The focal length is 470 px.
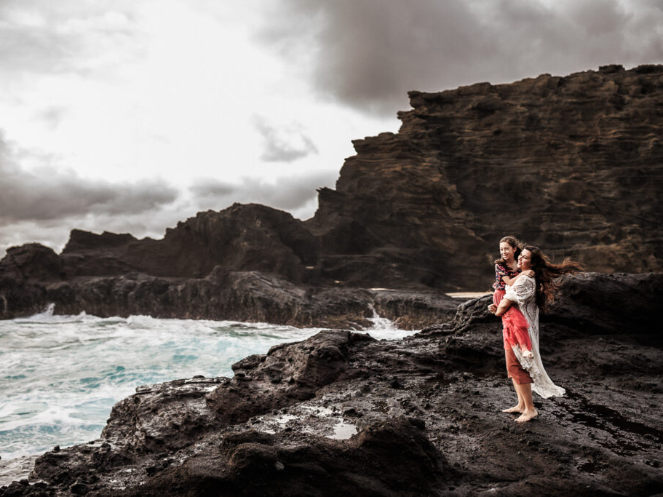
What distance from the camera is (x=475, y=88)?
35.3m

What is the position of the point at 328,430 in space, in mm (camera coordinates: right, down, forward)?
(-23, 1369, 3524)

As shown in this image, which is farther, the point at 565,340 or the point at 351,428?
the point at 565,340

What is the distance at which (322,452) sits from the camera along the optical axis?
9.12 ft

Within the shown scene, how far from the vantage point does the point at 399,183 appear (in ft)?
106

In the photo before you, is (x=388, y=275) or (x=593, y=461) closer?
(x=593, y=461)

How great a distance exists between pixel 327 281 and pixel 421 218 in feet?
28.0

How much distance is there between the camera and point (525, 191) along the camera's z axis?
31.8 meters

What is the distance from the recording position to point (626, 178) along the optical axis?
30980 mm

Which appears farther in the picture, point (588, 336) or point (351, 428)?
point (588, 336)

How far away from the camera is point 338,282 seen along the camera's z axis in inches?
1088

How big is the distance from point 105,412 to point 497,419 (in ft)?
21.4

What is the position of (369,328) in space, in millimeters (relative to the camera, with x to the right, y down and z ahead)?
(1540, 3275, 19190)

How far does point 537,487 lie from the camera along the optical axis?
2652 mm

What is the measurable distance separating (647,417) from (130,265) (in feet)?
95.2

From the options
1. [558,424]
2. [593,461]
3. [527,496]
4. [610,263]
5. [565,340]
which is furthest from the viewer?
[610,263]

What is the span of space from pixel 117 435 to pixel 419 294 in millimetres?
18251

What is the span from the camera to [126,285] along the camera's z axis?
23.6 m

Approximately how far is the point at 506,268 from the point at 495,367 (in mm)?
1381

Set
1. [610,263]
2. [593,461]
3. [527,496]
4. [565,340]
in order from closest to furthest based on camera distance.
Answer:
1. [527,496]
2. [593,461]
3. [565,340]
4. [610,263]

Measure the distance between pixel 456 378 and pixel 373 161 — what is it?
98.0 ft

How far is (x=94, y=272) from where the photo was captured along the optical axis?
26968 mm

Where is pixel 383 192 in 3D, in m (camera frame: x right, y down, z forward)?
(3.58, -3.89, 32.64)
